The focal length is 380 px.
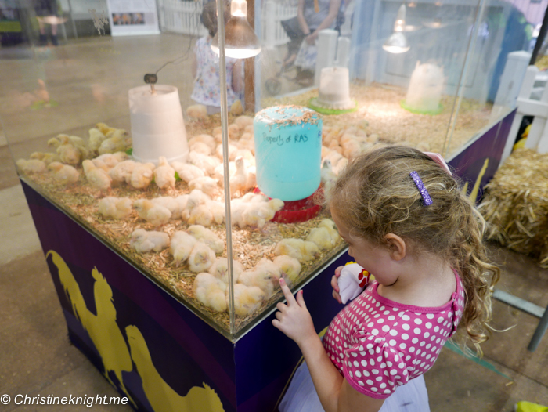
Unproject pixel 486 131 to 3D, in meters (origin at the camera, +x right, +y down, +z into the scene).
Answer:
(1.22, -0.43, 2.15)

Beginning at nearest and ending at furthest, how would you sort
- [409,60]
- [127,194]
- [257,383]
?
[257,383]
[127,194]
[409,60]

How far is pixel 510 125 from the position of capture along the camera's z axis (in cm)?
263

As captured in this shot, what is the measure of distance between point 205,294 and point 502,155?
2.78 metres

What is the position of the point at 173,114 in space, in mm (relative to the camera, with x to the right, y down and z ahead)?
(-273, -248, 1020)

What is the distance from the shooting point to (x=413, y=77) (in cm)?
180

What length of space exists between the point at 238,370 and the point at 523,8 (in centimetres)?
254

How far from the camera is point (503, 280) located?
6.84 ft

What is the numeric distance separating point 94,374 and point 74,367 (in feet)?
0.33

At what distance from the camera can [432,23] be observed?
5.47ft

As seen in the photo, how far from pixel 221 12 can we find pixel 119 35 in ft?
1.55

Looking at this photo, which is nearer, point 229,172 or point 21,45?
point 229,172

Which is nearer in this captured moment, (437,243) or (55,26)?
(437,243)

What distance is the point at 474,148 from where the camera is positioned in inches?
79.4

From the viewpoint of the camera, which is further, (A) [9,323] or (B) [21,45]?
(A) [9,323]

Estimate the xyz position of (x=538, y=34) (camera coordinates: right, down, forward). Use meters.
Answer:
(1.86, -1.20, 2.64)

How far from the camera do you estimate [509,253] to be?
7.61 feet

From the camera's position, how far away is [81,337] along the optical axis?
157cm

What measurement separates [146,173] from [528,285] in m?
2.08

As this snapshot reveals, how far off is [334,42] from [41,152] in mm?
1176

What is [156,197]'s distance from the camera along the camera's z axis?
103 centimetres

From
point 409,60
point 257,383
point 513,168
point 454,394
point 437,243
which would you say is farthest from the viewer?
point 513,168

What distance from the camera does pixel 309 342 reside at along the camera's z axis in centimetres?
81
